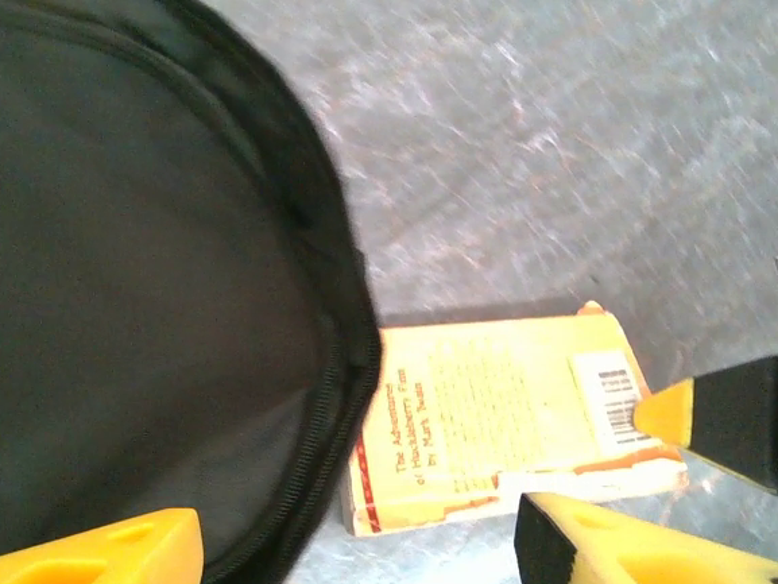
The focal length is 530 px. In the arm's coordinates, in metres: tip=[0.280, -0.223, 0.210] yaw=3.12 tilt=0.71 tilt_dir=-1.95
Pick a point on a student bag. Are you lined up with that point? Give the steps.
Student bag: at (101, 270)
Spot straight below the gripper: (257, 465)
Offset right in the image ≈ -0.078 m
Offset up in the image ≈ 0.094 m
Image right, in the arm's axes = (cos(yaw), sin(yaw)) = (cos(3.12), sin(3.12)) = (-1.000, 0.022)
Image up, in the arm's axes = (-sin(yaw), cos(yaw)) = (-0.022, -1.000)
Move = offset right × image right + offset up × image up = -0.078 × (-1.000, 0.022) + 0.094 × (-0.022, -1.000) = (0.076, -0.096) m
Target = tip + move = (0.280, -0.223) + (0.076, -0.096) = (0.356, -0.319) m
Length of the move = √(0.076² + (-0.096)²) = 0.122 m
Lined up (within 0.02 m)? 0.122 ≥ 0.02, so no
